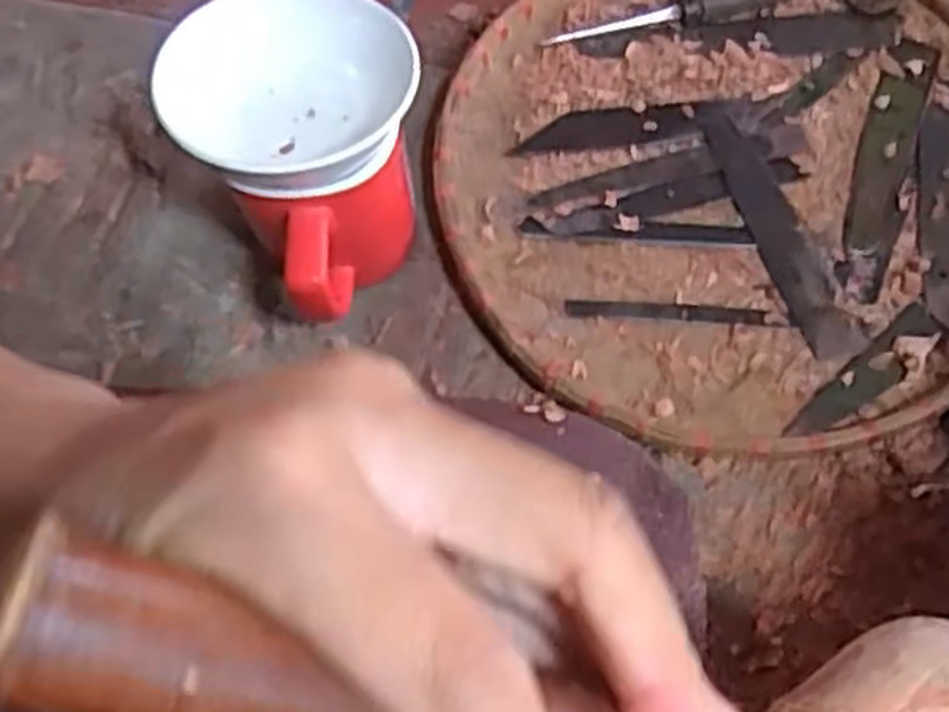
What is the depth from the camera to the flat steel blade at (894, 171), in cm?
50.9
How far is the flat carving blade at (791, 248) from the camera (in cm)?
48.9
